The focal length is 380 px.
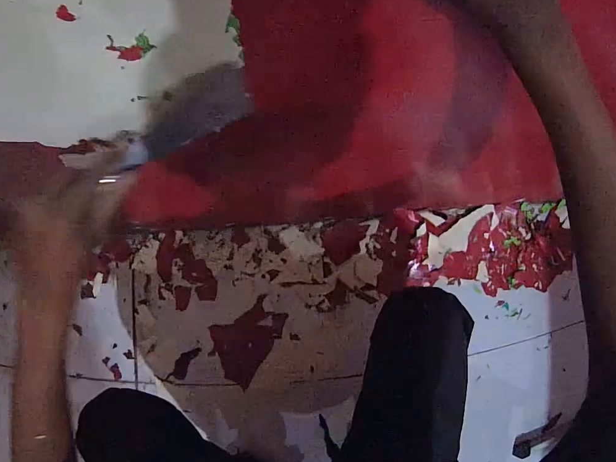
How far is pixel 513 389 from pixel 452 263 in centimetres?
34.8

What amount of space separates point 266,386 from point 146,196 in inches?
17.65

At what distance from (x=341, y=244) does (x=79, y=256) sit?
56.2 centimetres

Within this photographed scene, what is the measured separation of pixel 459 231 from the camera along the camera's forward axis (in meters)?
0.777

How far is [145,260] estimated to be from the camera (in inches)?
28.11

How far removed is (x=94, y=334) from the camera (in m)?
0.674

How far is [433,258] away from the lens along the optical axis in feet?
2.466

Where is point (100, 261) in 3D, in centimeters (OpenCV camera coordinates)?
(-42.0, 7.0, 69.9)

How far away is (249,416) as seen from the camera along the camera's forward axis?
68.3cm

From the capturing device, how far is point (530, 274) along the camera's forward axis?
801 millimetres

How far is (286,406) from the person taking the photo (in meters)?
0.692

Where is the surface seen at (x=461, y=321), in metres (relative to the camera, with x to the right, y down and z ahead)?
(0.220, 0.127, 0.498)

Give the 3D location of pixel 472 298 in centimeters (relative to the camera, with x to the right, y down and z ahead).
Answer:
(36.7, 15.0, 77.8)

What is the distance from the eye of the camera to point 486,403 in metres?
0.738

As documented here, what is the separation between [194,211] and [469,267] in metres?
0.598

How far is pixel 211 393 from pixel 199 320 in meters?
0.153

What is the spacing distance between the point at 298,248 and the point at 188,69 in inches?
20.95

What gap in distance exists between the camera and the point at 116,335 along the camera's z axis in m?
0.681
